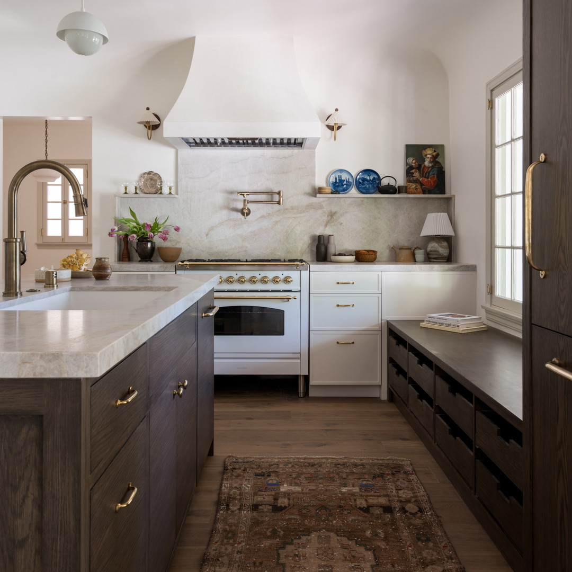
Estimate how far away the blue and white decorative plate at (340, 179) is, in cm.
415.2
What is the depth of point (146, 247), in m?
3.991
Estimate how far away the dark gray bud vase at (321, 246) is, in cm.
407.8
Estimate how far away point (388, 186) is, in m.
4.039
